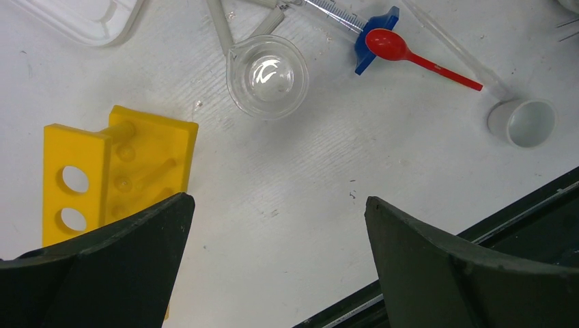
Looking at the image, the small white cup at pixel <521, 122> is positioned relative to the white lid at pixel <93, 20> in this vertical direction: down.
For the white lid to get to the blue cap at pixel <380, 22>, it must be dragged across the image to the right.
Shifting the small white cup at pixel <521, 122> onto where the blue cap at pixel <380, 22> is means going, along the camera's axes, 14.7 cm to the left, 6.9 cm up and 4.8 cm back.
